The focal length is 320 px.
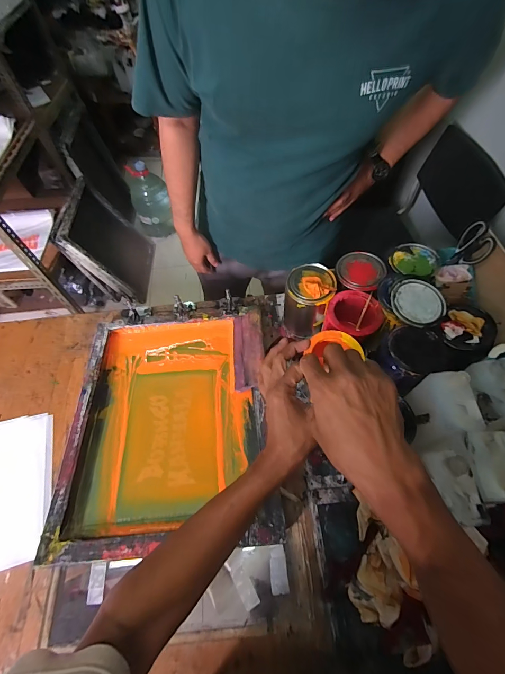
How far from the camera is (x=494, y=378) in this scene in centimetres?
49.6

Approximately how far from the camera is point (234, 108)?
492 millimetres

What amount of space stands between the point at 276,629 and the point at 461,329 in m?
0.603

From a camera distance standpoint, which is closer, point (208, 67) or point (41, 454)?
point (208, 67)

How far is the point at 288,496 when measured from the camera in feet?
1.823

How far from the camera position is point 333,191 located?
644 mm

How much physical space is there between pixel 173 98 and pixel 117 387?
0.584 m

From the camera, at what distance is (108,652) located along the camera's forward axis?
0.919ft

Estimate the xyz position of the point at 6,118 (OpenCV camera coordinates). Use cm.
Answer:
(-98.3, -87.0, 126.1)

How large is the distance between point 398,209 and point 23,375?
1.257 m

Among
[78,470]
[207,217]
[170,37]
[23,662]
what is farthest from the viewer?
[207,217]

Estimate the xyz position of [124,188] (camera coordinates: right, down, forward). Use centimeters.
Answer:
(-88.9, -102.4, 218.5)

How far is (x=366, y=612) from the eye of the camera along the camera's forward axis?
503mm

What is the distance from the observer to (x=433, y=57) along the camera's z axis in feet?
1.474

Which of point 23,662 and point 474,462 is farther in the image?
point 474,462

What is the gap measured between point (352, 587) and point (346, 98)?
76.3 cm

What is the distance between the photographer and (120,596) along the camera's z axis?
0.317m

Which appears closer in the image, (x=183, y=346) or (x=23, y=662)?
(x=23, y=662)

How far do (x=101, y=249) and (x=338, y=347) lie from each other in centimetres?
178.1

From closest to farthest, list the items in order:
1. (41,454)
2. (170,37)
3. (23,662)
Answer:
(23,662) < (170,37) < (41,454)

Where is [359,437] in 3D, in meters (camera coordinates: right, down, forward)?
(0.091, 0.086, 0.269)

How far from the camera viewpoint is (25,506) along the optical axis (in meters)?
0.607

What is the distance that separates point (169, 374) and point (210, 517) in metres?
0.418
